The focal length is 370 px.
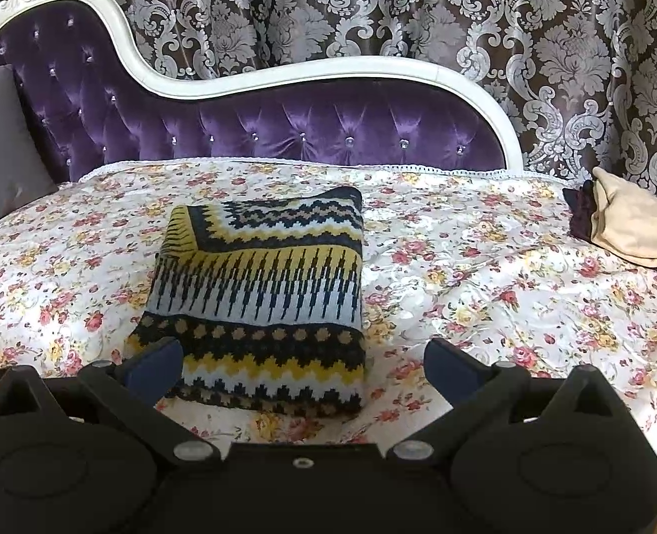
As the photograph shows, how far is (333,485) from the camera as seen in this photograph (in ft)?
0.166

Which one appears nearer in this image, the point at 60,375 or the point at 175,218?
the point at 60,375

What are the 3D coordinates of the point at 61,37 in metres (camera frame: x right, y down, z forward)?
(-0.609, -0.531, 0.570)

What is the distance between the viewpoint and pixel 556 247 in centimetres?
40.3

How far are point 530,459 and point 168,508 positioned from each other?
0.058 metres

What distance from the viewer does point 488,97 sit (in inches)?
22.38

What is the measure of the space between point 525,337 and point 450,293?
0.087 metres

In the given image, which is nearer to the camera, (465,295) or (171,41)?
(465,295)

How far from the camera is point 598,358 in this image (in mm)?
274

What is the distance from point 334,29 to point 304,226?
1.376 ft

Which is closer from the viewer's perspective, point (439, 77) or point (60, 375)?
point (60, 375)

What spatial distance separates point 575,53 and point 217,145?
69.5cm

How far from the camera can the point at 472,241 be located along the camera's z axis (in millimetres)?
438

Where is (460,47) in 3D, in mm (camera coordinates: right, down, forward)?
(238, -380, 543)

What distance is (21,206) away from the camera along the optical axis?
0.565 m

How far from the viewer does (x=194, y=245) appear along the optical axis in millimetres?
354

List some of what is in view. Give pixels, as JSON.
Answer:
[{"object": "beige folded cloth", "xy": [636, 223]}]

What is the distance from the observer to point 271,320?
301 mm
